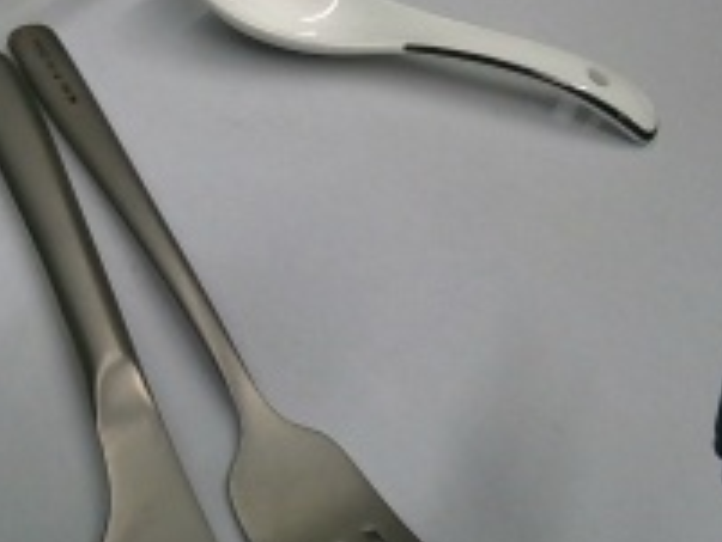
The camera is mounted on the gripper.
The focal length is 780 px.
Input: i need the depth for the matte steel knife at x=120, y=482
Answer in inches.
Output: 5.0
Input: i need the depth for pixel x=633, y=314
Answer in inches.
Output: 6.8
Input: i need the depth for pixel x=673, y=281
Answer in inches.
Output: 7.1
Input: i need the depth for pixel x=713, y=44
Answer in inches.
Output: 9.7
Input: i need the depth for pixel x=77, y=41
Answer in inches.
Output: 7.9
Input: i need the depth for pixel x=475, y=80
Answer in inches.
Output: 8.5
